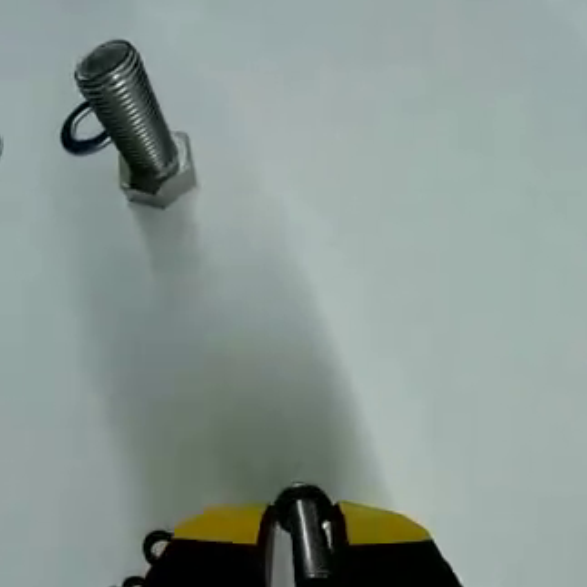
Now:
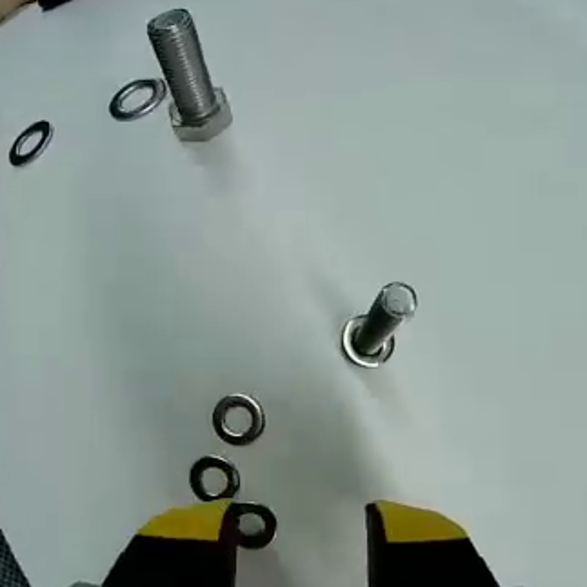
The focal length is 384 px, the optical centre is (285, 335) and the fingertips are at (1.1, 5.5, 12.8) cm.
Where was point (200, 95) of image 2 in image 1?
[155, 151]
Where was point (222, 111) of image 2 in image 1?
[182, 172]
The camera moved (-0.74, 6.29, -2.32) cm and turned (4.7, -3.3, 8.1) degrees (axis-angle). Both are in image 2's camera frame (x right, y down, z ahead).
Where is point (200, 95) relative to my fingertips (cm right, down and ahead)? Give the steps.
Same point in image 1: (155, 151)
Lens distortion: too large to triangulate
Depth ≈ 14.9 cm
Right of the camera ≈ -3.9 cm
Down from the camera ≈ -11.1 cm
From the fingertips = (right, down, depth) − fingertips = (-3.9, -11.1, 14.9) − (1.1, 5.5, 12.8) = (-5.0, -16.6, 2.1) cm
Between the fingers? no
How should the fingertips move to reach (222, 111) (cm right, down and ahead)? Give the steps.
Same point in image 1: (182, 172)
Lens distortion: too large to triangulate
Depth ≈ 16.0 cm
Right of the camera ≈ -3.0 cm
Down from the camera ≈ -10.7 cm
From the fingertips = (right, down, depth) − fingertips = (-3.0, -10.7, 16.0) − (1.1, 5.5, 12.8) = (-4.1, -16.2, 3.2) cm
Between the fingers? no
